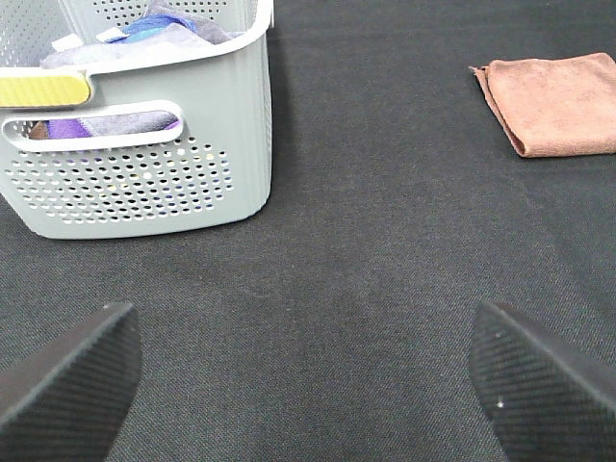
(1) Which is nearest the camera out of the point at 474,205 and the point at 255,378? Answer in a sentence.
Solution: Comparing the point at 474,205 with the point at 255,378, the nearer to the camera is the point at 255,378.
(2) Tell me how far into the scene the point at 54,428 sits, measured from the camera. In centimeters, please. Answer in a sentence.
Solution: The camera is separated from the point at 54,428 by 7.9 cm.
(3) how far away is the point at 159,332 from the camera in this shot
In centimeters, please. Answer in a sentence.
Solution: The distance between the lens and the point at 159,332 is 37.1 cm.
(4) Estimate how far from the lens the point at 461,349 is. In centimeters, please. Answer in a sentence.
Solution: The distance from the camera to the point at 461,349 is 35.8 cm.
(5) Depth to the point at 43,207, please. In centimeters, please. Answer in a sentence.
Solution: Relative to the camera, the point at 43,207 sits at a depth of 38.3 cm.
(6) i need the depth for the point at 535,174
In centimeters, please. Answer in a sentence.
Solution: In this image, the depth of the point at 535,174 is roughly 47.2 cm.
